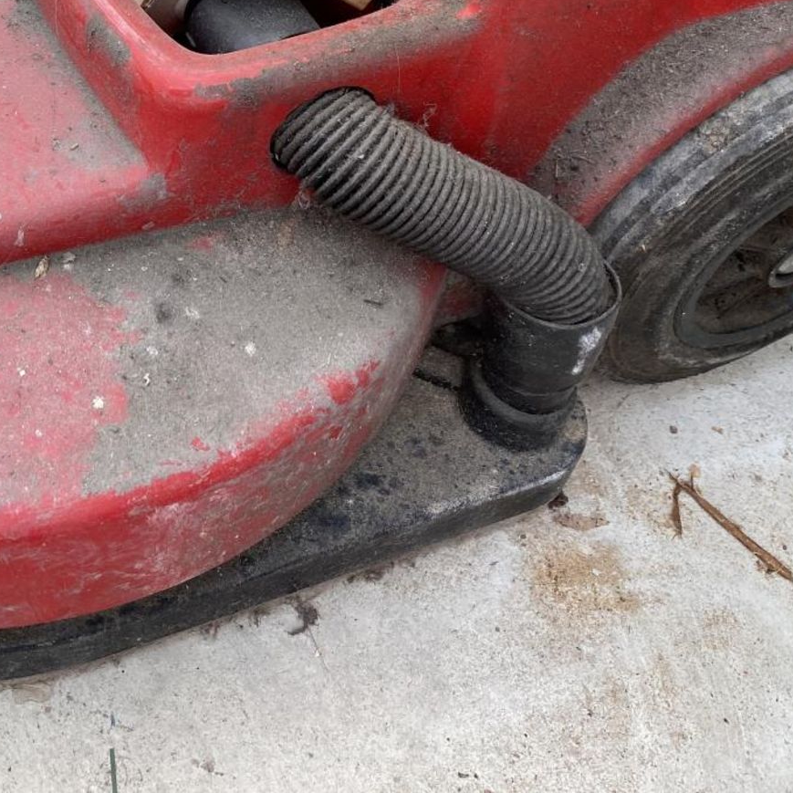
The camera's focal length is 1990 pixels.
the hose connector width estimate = 5.4 centimeters
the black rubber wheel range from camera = 107.3 centimeters
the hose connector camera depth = 95.3 centimeters
